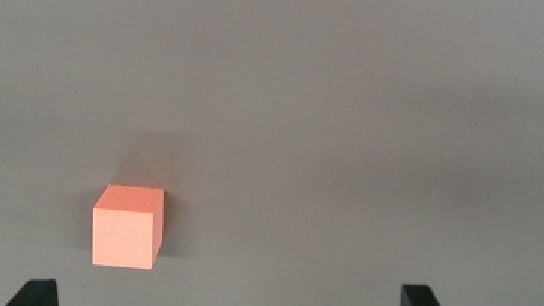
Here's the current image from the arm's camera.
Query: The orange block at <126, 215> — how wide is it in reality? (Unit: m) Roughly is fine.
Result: 0.07 m.
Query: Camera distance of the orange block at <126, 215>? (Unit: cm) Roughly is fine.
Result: 57 cm.
